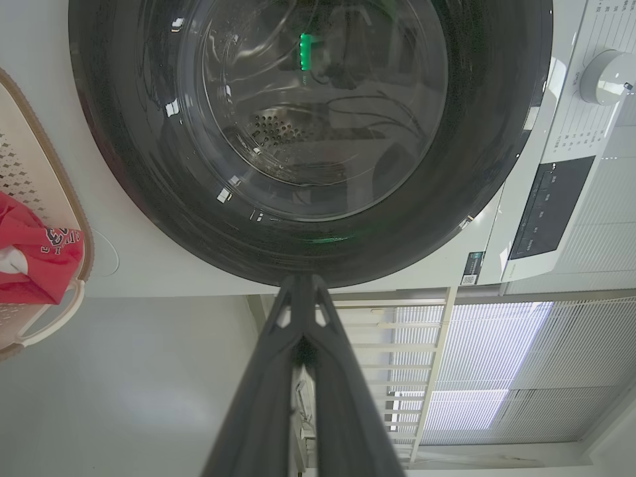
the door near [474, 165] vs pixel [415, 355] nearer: The door near [474, 165].
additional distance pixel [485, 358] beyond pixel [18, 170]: 65.0 inches.
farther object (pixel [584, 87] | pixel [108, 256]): Pixel [108, 256].
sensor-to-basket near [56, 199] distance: 17.9 inches.
